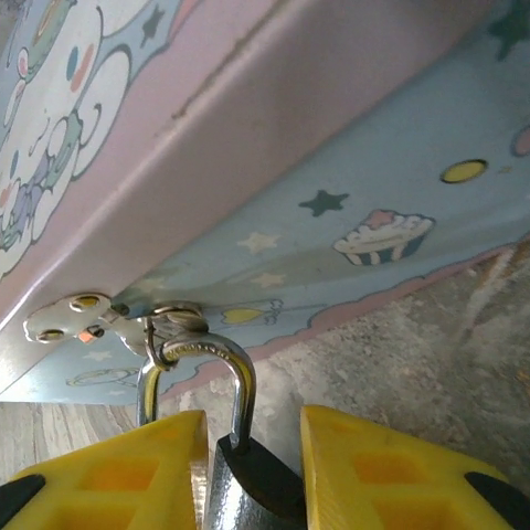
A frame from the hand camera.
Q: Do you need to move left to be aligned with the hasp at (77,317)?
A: Yes
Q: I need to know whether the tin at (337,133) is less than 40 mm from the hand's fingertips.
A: No
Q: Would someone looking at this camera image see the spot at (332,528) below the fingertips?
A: Yes.
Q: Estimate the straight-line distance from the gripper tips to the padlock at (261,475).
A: I estimate 1.0 cm.
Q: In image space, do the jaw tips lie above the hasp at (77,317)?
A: No.
